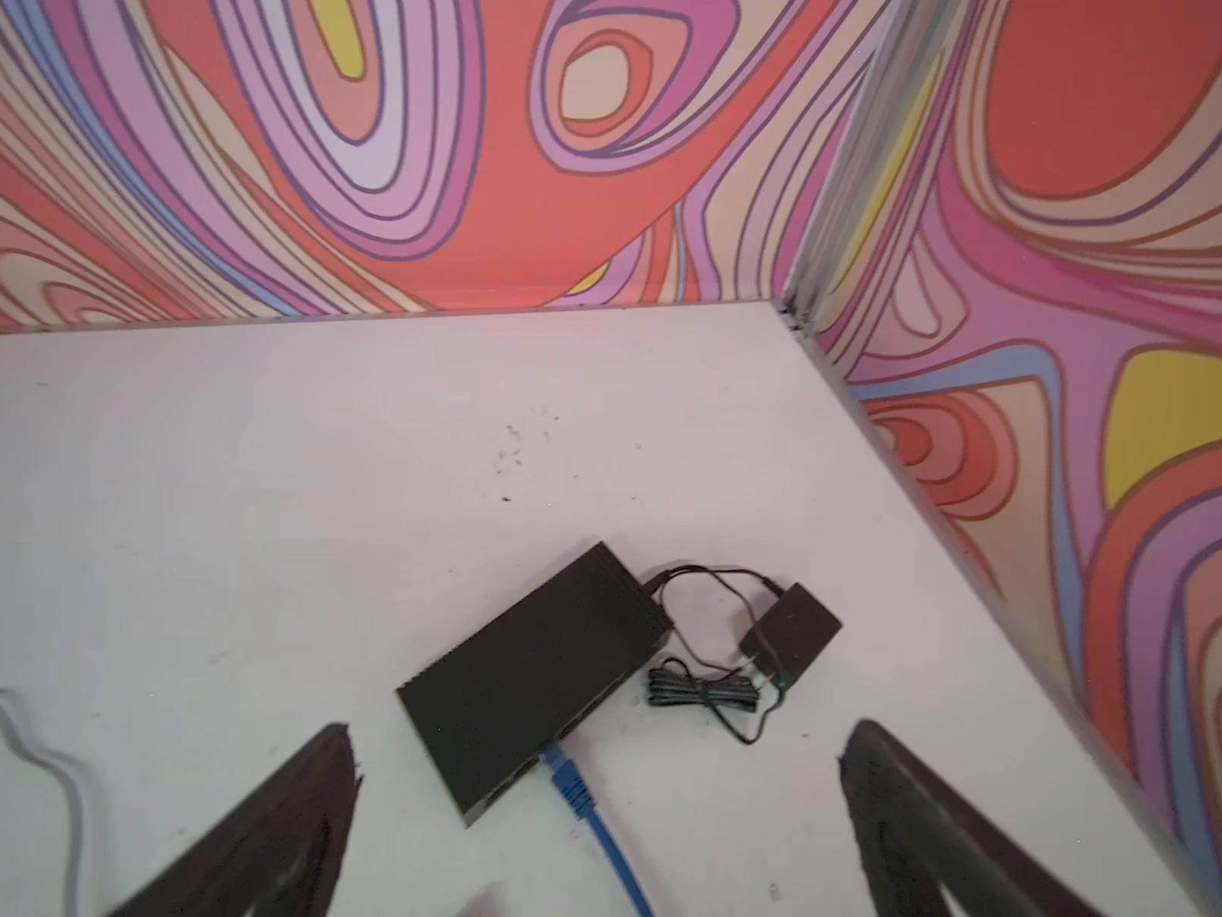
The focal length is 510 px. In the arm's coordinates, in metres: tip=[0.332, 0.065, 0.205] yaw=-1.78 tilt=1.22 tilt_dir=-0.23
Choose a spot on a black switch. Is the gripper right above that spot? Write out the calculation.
Black switch: at (530, 682)
Where the gripper would land: (554, 881)
Gap right in the picture ≈ -0.017 m
Gap up in the picture ≈ 0.074 m
Picture right, in the arm's axes = (cos(yaw), sin(yaw)) = (cos(-1.78), sin(-1.78)) = (-0.208, -0.978)
Picture up, in the arm's axes = (-sin(yaw), cos(yaw)) = (0.978, -0.208)
Move = gap right · picture right + gap up · picture up = -0.017 · (-0.208, -0.978) + 0.074 · (0.978, -0.208) = (0.076, 0.001) m
Target = tip + move = (0.332, 0.065) + (0.076, 0.001) = (0.408, 0.066) m
Length of the move = √(0.076² + 0.001²) = 0.076 m
Lined up (within 0.02 m)? 0.076 ≥ 0.02, so no
